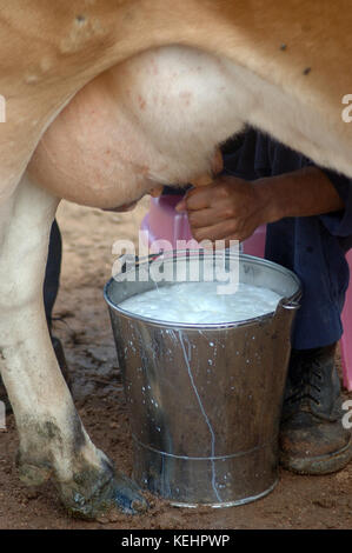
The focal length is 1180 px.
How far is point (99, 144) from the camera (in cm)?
161.3
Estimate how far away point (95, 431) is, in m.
2.030
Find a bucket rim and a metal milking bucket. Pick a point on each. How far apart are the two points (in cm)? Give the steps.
Bucket rim: at (210, 325), depth: about 168.7 cm
Metal milking bucket: at (206, 391), depth: about 174.7 cm
Offset across the image: about 10.0 cm
Depth offset = 174.7 - 168.7 = 6.0 cm
Total distance = sqrt(offset across the image^2 + depth offset^2) = sqrt(10.0^2 + 6.0^2) = 11.7 cm
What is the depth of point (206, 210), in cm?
174.5
